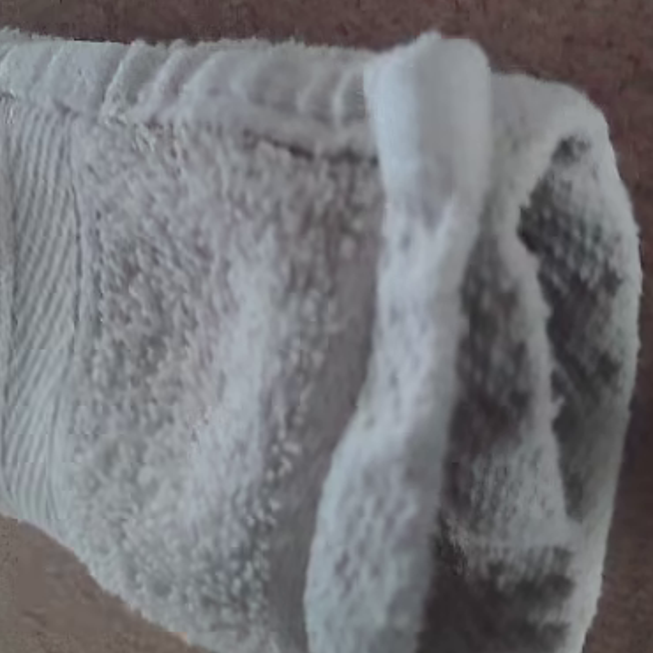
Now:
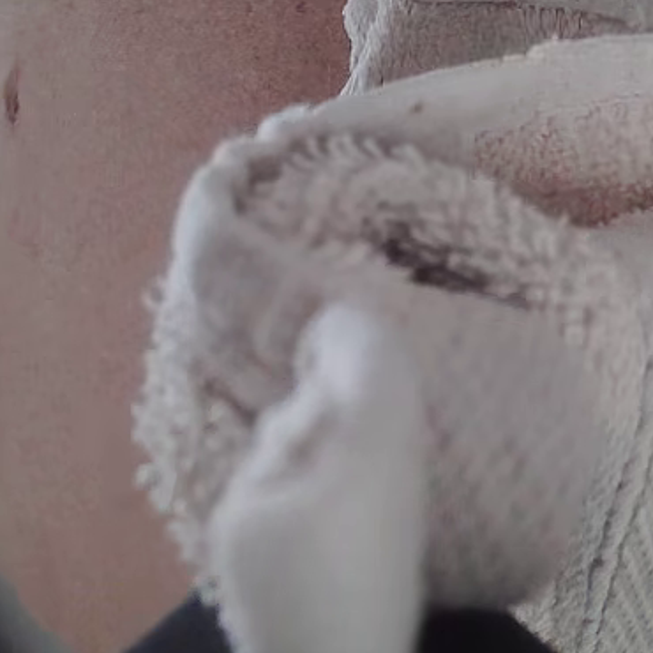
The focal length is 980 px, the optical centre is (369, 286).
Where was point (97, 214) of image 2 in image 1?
out of view
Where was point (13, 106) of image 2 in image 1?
out of view
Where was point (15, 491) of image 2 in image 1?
out of view
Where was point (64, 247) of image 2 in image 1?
out of view
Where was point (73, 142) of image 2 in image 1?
out of view
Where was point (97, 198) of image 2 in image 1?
out of view
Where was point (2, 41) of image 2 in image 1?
out of view
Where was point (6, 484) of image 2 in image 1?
out of view
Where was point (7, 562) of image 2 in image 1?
out of view
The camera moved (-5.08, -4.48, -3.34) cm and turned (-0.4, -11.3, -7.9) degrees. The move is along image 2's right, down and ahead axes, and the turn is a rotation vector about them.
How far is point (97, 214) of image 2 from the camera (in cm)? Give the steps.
Match in image 1: out of view, so can't triangulate
Depth ≈ 33.6 cm
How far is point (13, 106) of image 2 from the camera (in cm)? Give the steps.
Match in image 1: out of view, so can't triangulate
Depth ≈ 38.8 cm
